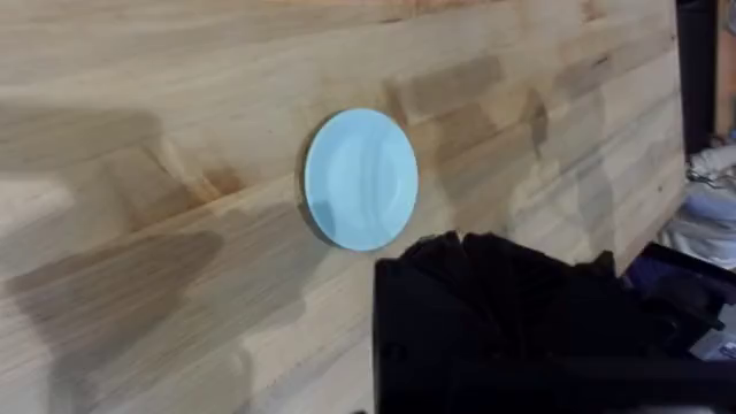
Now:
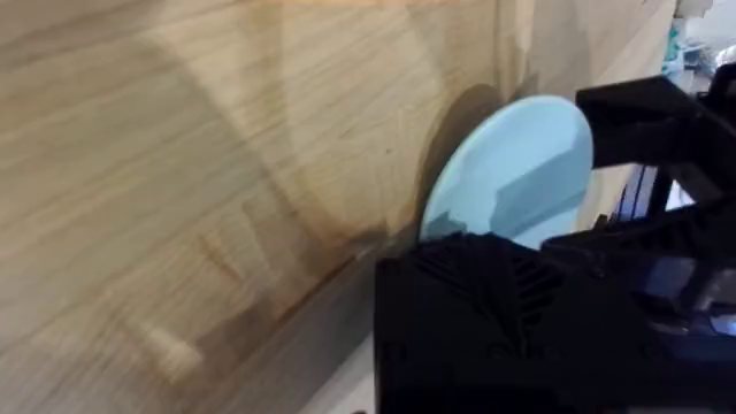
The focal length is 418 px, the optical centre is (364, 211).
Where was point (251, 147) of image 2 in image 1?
[174, 113]
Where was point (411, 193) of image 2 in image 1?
[295, 161]
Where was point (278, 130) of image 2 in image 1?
[190, 108]
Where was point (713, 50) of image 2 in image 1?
out of view
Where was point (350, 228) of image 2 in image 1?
[243, 168]
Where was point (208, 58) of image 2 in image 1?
[153, 74]
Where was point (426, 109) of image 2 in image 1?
[301, 113]
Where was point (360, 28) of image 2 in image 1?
[240, 67]
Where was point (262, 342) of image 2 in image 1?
[182, 213]
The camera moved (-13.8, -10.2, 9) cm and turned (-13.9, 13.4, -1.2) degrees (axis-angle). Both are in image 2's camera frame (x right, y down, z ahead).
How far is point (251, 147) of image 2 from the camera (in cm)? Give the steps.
Match in image 1: (174, 113)
Lens distortion: small
Corrected for the turn = (174, 113) rotated by (13.9, -13.4, 1.2) degrees = (13, -37)
Shift in x = 13 − 251 = -238 px
Pixels from centre = 13 − 364 = -351 px
Depth = (focal length × move right − pixels from centre × move ahead) ÷ shift = (418 × (-13.8) − (-351) × 9) ÷ (-238) = (-5768.4 − (-3159)) ÷ (-238) = -2609.4 ÷ (-238) = 11.0 cm
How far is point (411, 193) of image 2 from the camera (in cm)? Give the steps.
Match in image 1: (295, 161)
Lens distortion: small
Corrected for the turn = (295, 161) rotated by (13.9, -13.4, 1.2) degrees = (182, 42)
Shift in x = 182 − 411 = -229 px
Pixels from centre = 182 − 364 = -182 px
Depth = (focal length × move right − pixels from centre × move ahead) ÷ shift = (418 × (-13.8) − (-182) × 9) ÷ (-229) = (-5768.4 − (-1638)) ÷ (-229) = -4130.4 ÷ (-229) = 18.0 cm
